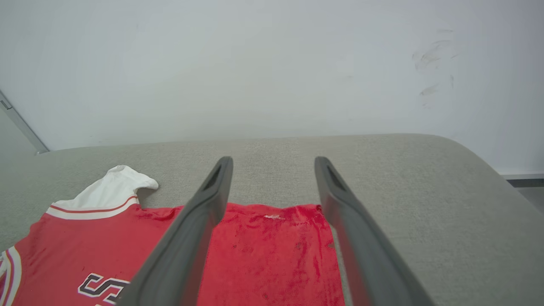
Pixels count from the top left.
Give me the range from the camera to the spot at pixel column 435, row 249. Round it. Its depth is about 22 cm.
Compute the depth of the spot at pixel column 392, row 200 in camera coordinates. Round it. That's 28 cm.
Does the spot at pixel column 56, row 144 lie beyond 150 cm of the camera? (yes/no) No.
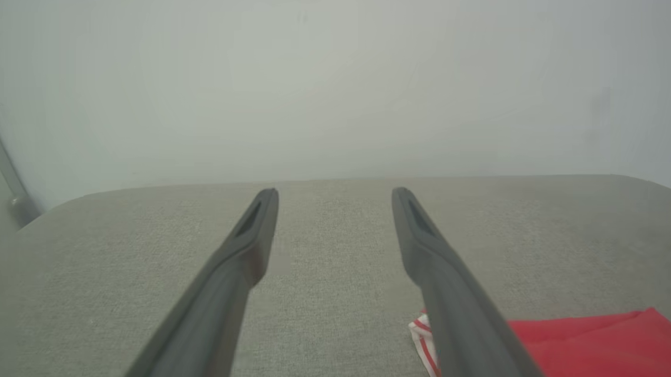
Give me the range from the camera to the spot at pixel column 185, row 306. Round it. Its depth is about 6 cm.
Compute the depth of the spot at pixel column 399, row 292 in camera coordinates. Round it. That's 27 cm.
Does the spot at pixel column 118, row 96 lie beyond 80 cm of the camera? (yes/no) No.
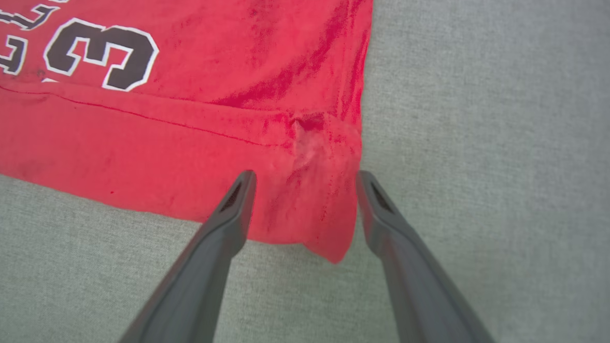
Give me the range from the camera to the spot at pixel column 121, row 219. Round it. Its depth is about 15 cm.
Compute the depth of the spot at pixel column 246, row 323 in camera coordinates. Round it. That's 15 cm.
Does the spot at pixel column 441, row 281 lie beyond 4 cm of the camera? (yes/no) Yes.
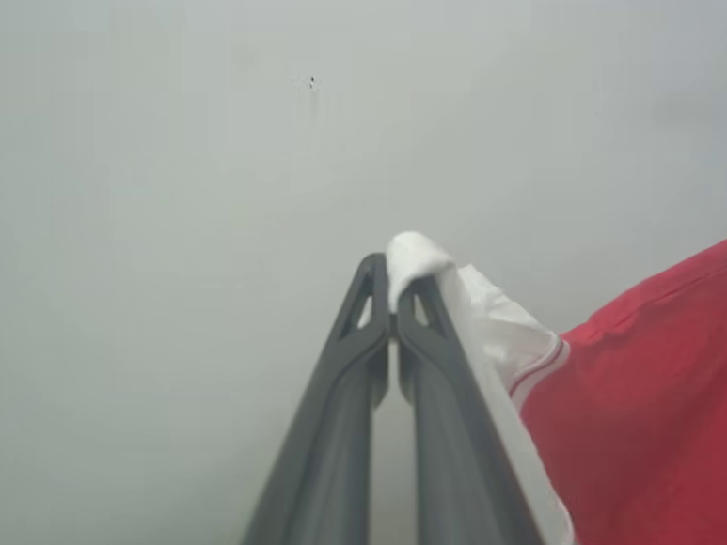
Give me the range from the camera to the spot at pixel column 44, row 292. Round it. Its depth is about 54 cm.
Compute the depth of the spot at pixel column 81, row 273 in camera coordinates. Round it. That's 54 cm.
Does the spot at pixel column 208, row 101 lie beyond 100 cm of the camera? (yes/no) No.
